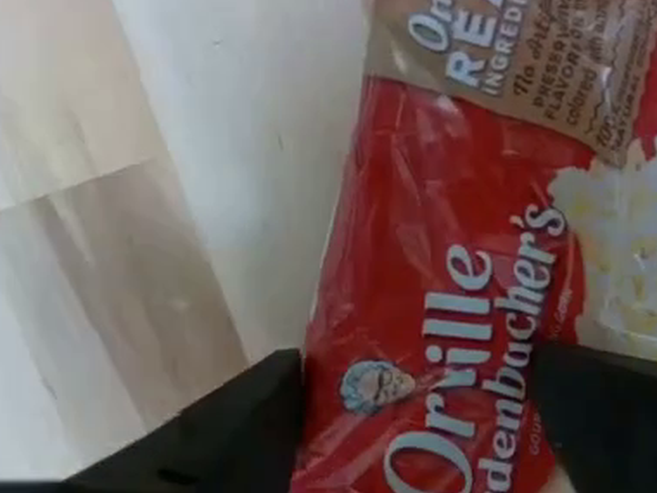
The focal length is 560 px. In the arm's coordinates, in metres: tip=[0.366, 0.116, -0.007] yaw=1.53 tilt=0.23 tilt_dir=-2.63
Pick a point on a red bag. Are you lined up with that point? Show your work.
Red bag: at (535, 303)
Spot straight below the gripper: (418, 370)
Error right in the image ≈ 0.021 m
Error up in the image ≈ 0.015 m
Image right, in the arm's axes = (cos(yaw), sin(yaw)) = (cos(1.53), sin(1.53)) = (0.041, 0.999)
Image up, in the arm's axes = (-sin(yaw), cos(yaw)) = (-0.999, 0.041)
Move = error right · image right + error up · image up = 0.021 · (0.041, 0.999) + 0.015 · (-0.999, 0.041) = (-0.014, 0.022) m
Target = tip + move = (0.366, 0.116) + (-0.014, 0.022) = (0.352, 0.138) m
Distance to move = √((-0.014)² + 0.022²) = 0.026 m
Lined up (within 0.02 m)? 0.026 ≥ 0.02, so no
